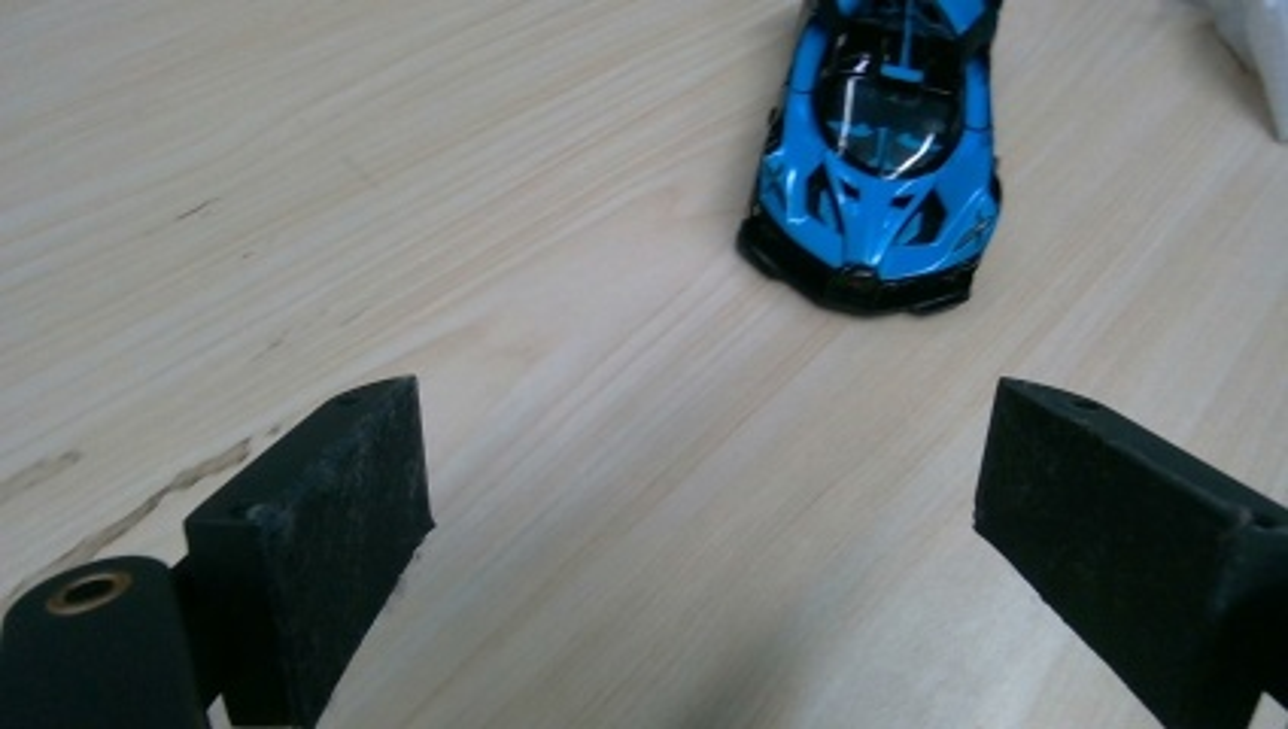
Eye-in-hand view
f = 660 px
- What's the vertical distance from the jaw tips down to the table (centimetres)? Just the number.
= 4.6
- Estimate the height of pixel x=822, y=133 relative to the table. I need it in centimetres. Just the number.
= 2.4
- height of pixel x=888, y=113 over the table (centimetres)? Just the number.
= 2.7
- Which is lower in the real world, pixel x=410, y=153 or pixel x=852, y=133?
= pixel x=410, y=153
